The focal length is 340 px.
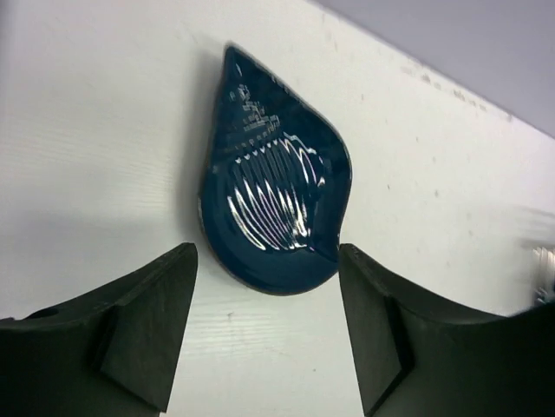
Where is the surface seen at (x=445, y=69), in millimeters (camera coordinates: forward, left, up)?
(429, -212, 184)

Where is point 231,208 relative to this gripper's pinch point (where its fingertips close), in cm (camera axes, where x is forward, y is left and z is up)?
(12.6, 3.4, 2.0)

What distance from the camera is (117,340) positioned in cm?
7.7

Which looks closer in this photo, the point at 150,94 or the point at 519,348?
the point at 519,348

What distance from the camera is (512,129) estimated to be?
1.882 ft

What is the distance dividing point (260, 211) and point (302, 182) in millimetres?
54

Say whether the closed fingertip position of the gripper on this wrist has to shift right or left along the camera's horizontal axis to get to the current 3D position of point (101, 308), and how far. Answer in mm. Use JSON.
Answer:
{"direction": "left", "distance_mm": 35}

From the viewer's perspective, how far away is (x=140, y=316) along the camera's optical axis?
0.09m

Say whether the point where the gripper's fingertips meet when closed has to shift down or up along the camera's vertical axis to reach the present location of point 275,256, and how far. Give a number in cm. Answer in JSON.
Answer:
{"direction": "down", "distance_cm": 2.2}

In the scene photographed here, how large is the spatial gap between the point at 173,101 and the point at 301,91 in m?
0.14

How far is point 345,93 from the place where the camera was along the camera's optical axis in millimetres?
386

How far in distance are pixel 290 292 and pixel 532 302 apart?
1.813 feet

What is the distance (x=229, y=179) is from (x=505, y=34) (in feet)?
1.09

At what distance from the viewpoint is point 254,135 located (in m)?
0.28

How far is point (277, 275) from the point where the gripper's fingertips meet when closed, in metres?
0.16

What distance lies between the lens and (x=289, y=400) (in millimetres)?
356

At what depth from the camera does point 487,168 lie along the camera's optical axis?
53.6cm

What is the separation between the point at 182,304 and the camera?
12.8 cm

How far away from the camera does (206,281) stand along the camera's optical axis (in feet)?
1.01

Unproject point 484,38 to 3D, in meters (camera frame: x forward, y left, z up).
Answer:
(0.364, -0.222, 0.189)

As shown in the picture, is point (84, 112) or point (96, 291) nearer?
point (96, 291)

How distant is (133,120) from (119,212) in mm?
76

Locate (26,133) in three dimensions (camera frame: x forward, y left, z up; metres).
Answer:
(0.241, 0.183, 0.057)

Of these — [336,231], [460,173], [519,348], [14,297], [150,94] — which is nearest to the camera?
[519,348]

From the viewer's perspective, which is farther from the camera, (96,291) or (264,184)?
(264,184)

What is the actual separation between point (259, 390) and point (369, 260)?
0.28 m

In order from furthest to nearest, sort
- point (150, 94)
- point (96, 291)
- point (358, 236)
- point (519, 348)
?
point (358, 236) → point (150, 94) → point (96, 291) → point (519, 348)
